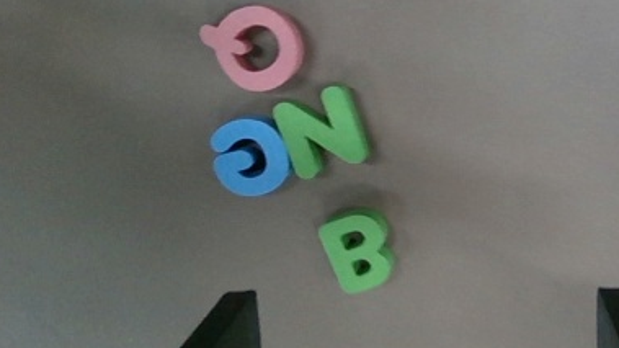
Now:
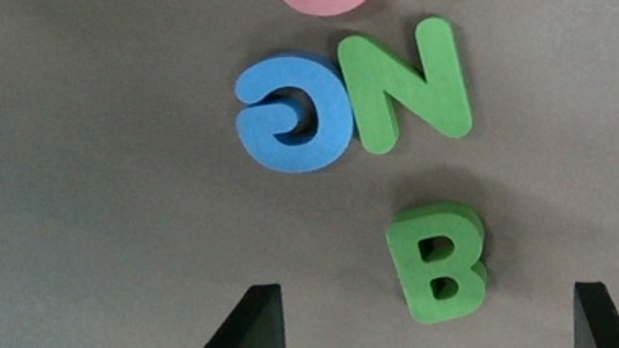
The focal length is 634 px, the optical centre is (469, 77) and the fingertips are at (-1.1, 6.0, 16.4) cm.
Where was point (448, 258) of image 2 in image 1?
[361, 246]
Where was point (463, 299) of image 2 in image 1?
[375, 274]
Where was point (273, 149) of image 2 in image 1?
[239, 181]
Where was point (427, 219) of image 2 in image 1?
[344, 220]
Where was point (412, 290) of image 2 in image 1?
[340, 270]
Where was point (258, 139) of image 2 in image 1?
[228, 175]
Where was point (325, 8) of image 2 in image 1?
[262, 86]
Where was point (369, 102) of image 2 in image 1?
[297, 144]
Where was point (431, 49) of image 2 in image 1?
[334, 106]
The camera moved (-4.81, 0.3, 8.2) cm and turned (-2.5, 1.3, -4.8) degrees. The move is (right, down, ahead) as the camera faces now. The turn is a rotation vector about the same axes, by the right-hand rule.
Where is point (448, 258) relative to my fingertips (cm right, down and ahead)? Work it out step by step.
Match in image 1: (361, 246)
Lens distortion: small
Corrected for the turn = (361, 246) rotated by (2.5, -1.3, 4.8) degrees = (335, 207)
Parallax in x = 335 − 448 = -113 px
Pixels from centre = 335 − 469 = -134 px
Depth = (focal length × move right − pixels from centre × move ahead) ÷ parallax = (634 × (-4.81) − (-134) × 8.2) ÷ (-113) = (-3049.54 − (-1098.8)) ÷ (-113) = -1950.74 ÷ (-113) = 17.3 cm
Right of the camera = (x − centre x) × depth ÷ focal length = (448 − 469) × 17.3 ÷ 634 = -0.6 cm
Down from the camera = (y − centre y) × depth ÷ focal length = (258 − 77) × 17.3 ÷ 634 = 4.9 cm
Offset = (right, down, depth) − fingertips = (-0.6, 4.9, 17.3) − (-1.1, 6.0, 16.4) = (0.5, -1.1, 0.9) cm
Between the fingers? maybe
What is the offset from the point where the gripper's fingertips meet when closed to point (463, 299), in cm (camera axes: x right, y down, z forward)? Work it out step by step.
Match in image 1: (375, 274)
Lens distortion: small
Corrected for the turn = (375, 274) rotated by (2.5, -1.3, 4.8) degrees = (347, 236)
Parallax in x = 347 − 463 = -116 px
Pixels from centre = 347 − 469 = -122 px
Depth = (focal length × move right − pixels from centre × move ahead) ÷ parallax = (634 × (-4.81) − (-122) × 8.2) ÷ (-116) = (-3049.54 − (-1000.4)) ÷ (-116) = -2049.14 ÷ (-116) = 17.7 cm
Right of the camera = (x − centre x) × depth ÷ focal length = (463 − 469) × 17.7 ÷ 634 = -0.2 cm
Down from the camera = (y − centre y) × depth ÷ focal length = (299 − 77) × 17.7 ÷ 634 = 6.2 cm
Offset = (right, down, depth) − fingertips = (-0.2, 6.2, 17.7) − (-1.1, 6.0, 16.4) = (0.9, 0.2, 1.3) cm
Between the fingers? maybe
